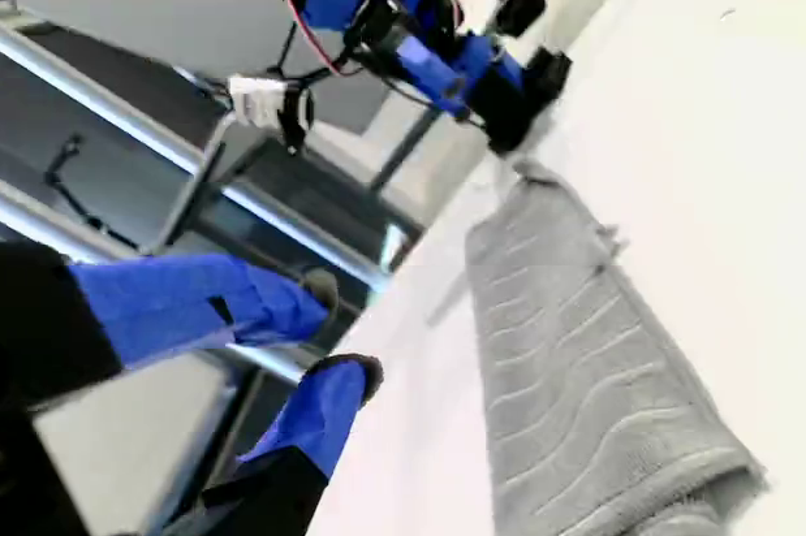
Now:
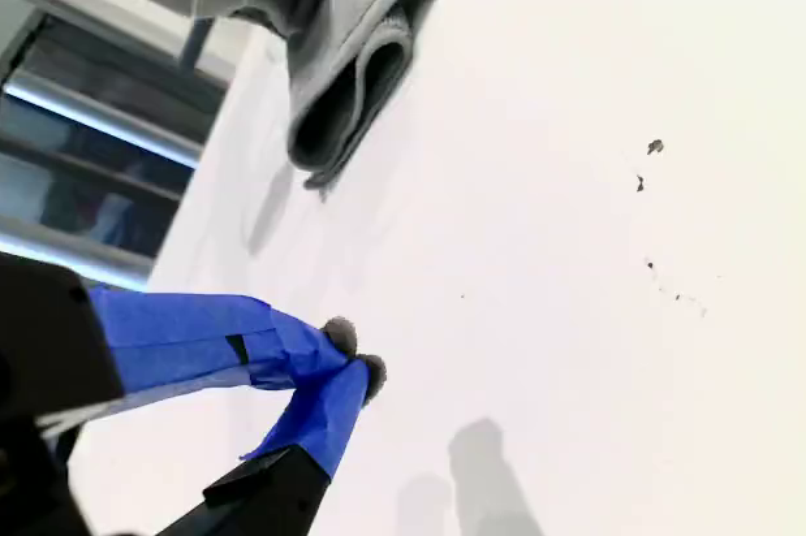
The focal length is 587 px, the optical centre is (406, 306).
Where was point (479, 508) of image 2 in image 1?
out of view
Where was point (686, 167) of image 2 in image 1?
out of view
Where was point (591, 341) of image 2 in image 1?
out of view
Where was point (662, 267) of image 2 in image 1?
out of view
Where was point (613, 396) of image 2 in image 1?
out of view
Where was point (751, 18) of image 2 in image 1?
out of view
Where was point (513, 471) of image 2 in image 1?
out of view
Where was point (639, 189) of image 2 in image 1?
out of view
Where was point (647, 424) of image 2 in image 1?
out of view
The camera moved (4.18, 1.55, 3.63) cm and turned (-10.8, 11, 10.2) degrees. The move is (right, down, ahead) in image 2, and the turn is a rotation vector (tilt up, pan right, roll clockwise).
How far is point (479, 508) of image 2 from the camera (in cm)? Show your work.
Match in image 1: out of view, so can't triangulate
Depth ≈ 12.4 cm
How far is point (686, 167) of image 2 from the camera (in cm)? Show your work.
Match in image 1: out of view, so can't triangulate
Depth ≈ 10.8 cm
